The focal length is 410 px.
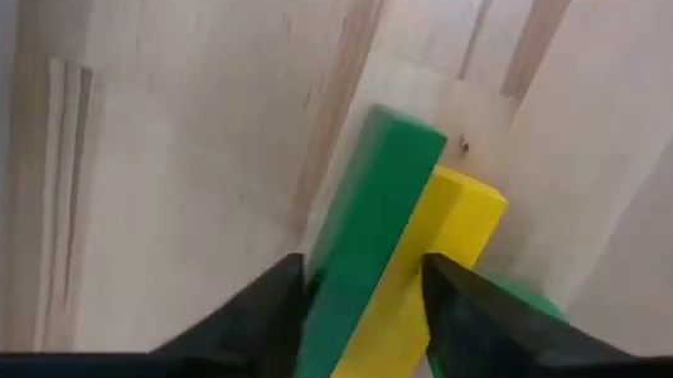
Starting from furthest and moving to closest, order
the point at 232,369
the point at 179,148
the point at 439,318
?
the point at 179,148 > the point at 439,318 > the point at 232,369

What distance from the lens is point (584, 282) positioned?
0.12 metres

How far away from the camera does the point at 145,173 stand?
0.11m

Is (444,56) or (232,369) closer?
(232,369)

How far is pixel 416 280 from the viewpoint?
0.347 feet

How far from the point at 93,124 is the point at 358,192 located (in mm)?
75

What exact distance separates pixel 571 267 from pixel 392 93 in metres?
0.08

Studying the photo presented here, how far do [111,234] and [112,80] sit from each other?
4.5 cm

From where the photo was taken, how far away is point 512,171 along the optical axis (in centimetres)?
11.4

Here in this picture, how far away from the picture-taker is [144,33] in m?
0.10

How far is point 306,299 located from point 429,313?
30 millimetres

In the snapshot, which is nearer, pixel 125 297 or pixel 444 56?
pixel 444 56

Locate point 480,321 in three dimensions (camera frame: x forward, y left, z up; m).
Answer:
(0.073, -0.026, -0.024)

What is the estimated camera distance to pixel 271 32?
0.10m

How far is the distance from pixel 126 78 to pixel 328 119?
54 millimetres

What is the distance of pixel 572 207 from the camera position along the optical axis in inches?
4.61

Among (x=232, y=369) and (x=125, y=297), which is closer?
(x=232, y=369)

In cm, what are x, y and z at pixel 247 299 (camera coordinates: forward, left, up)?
(7.6, 1.7, -2.1)

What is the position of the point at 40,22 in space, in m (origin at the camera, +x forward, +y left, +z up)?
(0.102, 0.075, 0.042)

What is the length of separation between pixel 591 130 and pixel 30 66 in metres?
0.15

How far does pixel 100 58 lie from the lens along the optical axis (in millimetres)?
105

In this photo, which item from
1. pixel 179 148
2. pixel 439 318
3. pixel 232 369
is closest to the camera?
pixel 232 369

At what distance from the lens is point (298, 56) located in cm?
10.5
